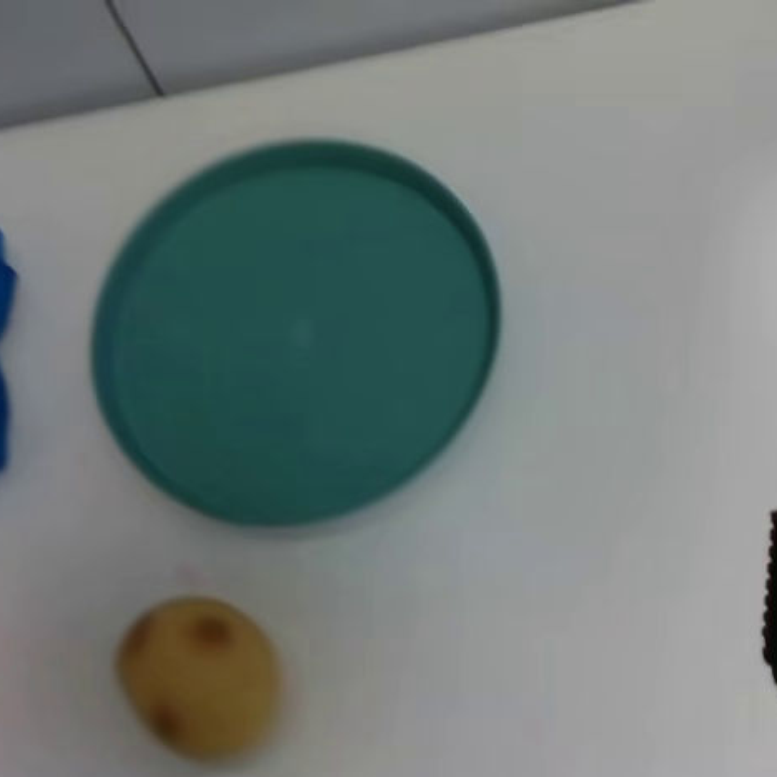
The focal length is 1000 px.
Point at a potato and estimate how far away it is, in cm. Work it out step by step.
Location: (197, 679)
Edge pixels: (157, 606), (252, 749)
Size in the image = sqrt((252 - 157)^2 + (749 - 606)^2) = 172 px
Actual size: about 7.5 cm
Distance = focal length * actual size / size in the image = 1000 * 7.5 / 172 = 43.6 cm
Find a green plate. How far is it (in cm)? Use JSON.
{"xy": [296, 330], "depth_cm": 53.9}
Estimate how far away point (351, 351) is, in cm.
52.6
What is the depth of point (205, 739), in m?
0.423
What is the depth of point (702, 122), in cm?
54.6
